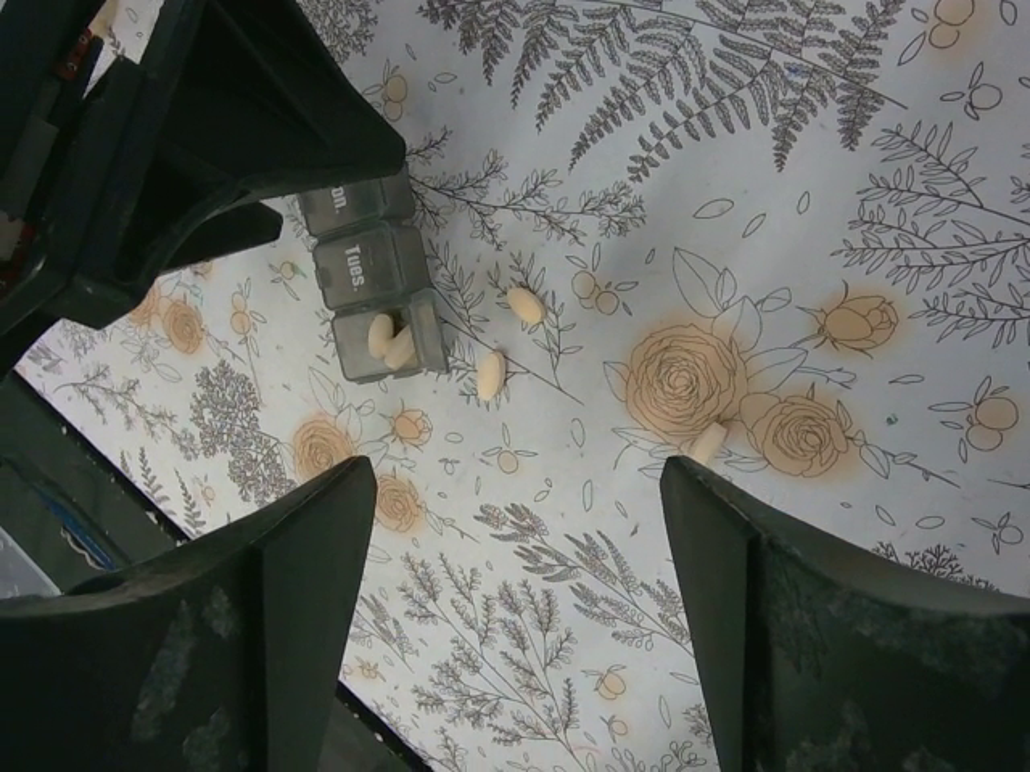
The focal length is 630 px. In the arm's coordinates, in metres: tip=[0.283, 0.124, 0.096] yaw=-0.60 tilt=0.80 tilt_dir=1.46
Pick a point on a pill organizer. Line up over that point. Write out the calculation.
Pill organizer: at (370, 256)
Where the gripper would land: (621, 406)
Gap right in the image ≈ -0.089 m
Gap up in the image ≈ 0.054 m
Image right, in the arm's axes = (cos(yaw), sin(yaw)) = (cos(-0.60), sin(-0.60)) = (0.825, -0.565)
Image up, in the arm's axes = (-sin(yaw), cos(yaw)) = (0.565, 0.825)
Move = gap right * image right + gap up * image up = -0.089 * (0.825, -0.565) + 0.054 * (0.565, 0.825) = (-0.043, 0.095) m
Goal = tip + move = (0.283, 0.124) + (-0.043, 0.095) = (0.240, 0.219) m
Length of the move = sqrt((-0.043)^2 + 0.095^2) = 0.104 m
Lined up to begin with (within 0.02 m)? 0.104 >= 0.02, so no
